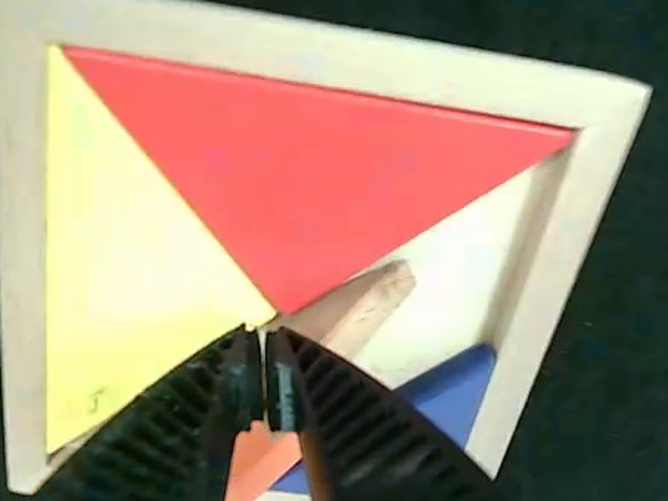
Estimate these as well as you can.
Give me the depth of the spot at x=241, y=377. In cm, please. 11.6 cm
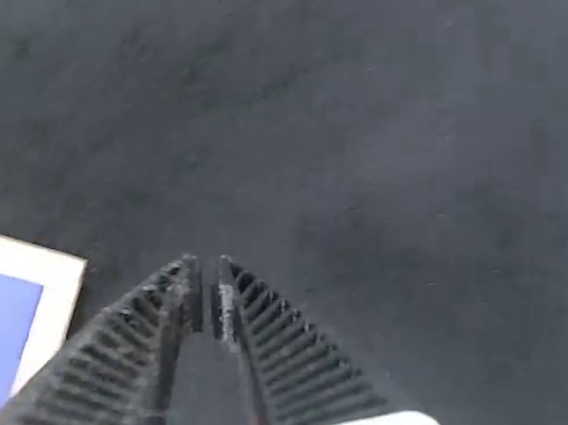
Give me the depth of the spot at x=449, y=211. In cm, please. 22.1 cm
